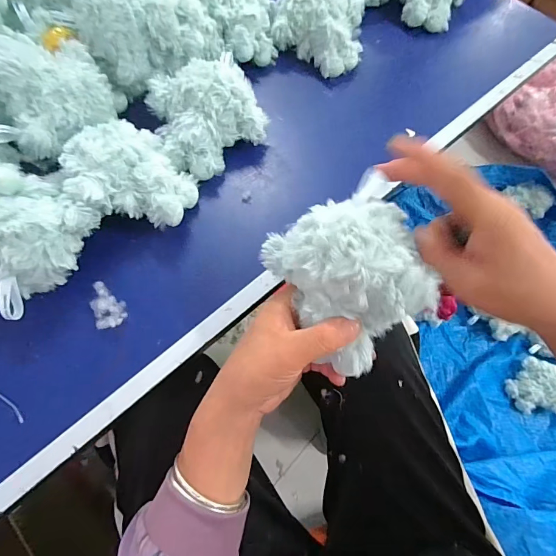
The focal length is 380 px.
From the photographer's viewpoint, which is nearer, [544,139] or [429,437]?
[429,437]

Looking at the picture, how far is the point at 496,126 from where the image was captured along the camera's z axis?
113.3cm

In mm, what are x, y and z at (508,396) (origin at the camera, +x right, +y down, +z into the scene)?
(536, 276, 873)

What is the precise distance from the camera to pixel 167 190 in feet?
1.23

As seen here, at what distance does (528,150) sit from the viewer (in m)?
1.09

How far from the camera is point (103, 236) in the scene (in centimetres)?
36.7

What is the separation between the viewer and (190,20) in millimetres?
423

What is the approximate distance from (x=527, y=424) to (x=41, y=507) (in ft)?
3.15

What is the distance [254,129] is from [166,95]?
101mm

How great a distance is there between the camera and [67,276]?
0.36 meters

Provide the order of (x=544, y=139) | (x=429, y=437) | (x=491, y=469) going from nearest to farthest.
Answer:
(x=429, y=437), (x=491, y=469), (x=544, y=139)

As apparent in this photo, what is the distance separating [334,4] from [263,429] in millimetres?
766

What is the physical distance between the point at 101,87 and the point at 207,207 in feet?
0.56

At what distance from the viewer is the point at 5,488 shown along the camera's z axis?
0.962 ft

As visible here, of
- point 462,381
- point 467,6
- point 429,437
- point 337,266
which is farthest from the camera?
point 462,381

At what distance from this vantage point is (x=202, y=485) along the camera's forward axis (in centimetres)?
28.9

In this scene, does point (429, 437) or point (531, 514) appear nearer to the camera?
point (429, 437)

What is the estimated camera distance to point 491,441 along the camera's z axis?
828mm

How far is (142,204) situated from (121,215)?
22 mm

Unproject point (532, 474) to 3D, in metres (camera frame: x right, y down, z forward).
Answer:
(0.516, 0.399, 0.763)

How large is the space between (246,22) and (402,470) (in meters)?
0.55

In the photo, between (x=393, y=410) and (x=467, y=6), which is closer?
(x=393, y=410)

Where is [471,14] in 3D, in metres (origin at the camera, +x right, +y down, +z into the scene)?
(0.308, -0.419, 0.599)
